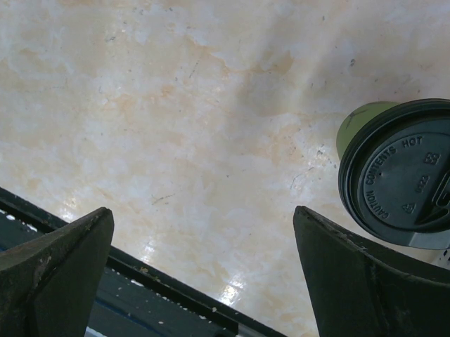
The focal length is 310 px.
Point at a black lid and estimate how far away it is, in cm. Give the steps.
Pixel: (425, 168)
Edges: (423, 100), (423, 247)
Apparent size = 247 - 100 = 147 px
Physical size ≈ 8.6 cm
Depth = focal length × physical size / apparent size = 310 × 8.6 / 147 = 18.1 cm
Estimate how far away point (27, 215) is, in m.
0.397
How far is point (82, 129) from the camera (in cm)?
33.4
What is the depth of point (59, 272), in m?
0.094
